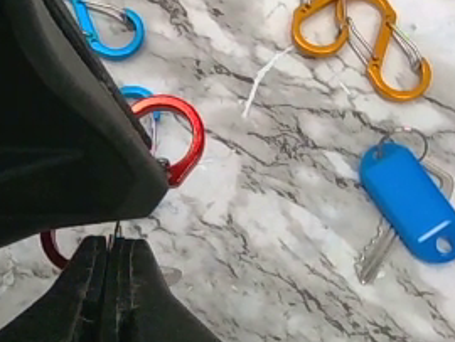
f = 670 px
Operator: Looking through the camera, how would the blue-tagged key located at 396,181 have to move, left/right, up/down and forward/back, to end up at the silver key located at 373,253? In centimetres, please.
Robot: 0.9 cm left, 2.6 cm down, 0.2 cm back
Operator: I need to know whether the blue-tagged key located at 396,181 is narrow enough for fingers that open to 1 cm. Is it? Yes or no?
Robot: No
